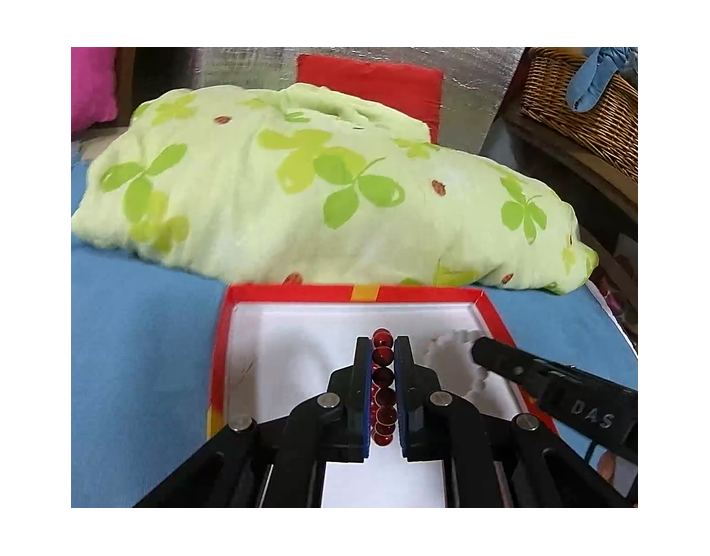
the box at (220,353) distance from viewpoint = 7.6 inches
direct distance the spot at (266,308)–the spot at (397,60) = 30.3 inches
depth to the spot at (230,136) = 9.5 inches
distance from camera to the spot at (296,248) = 10.1 inches
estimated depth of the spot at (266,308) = 9.8 inches
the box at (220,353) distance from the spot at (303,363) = 2.7 inches
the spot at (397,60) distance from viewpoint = 24.6 inches
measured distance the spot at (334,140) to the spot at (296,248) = 4.6 inches
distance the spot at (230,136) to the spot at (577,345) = 20.3 inches
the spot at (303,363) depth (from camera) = 8.7 inches
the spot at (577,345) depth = 12.0 inches
